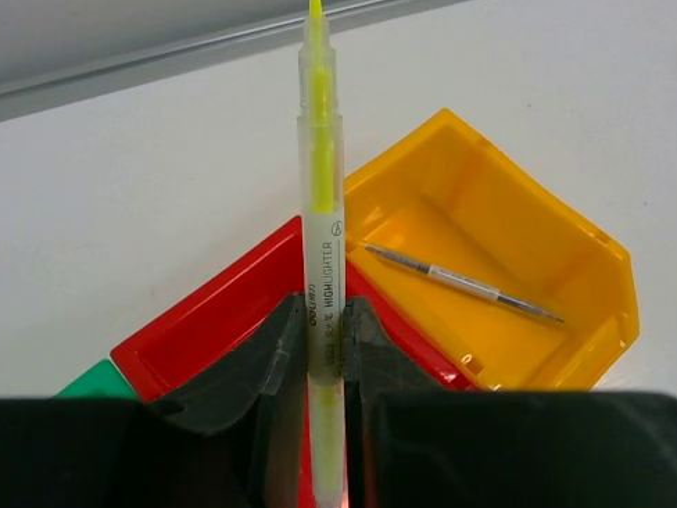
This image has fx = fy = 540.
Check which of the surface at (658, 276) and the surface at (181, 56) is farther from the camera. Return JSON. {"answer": "surface at (181, 56)"}
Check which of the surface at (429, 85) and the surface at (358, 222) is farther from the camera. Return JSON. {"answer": "surface at (429, 85)"}
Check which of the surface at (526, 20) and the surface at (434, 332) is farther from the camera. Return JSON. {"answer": "surface at (526, 20)"}
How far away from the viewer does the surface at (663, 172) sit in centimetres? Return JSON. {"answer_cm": 41.6}
